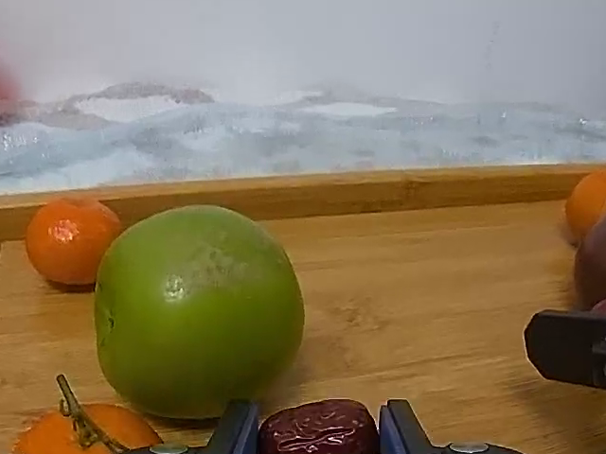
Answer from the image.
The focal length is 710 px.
[request] If the round green apple near <197, 293> and the red date near <313, 443> traded places, would the red date near <313, 443> then be on the right or left of the round green apple near <197, 293> in the photo?
[reply] Left
[request] To keep the round green apple near <197, 293> from colliding with the red date near <313, 443>, which sideways direction in the image should it not be moved, right or left?
[reply] Right
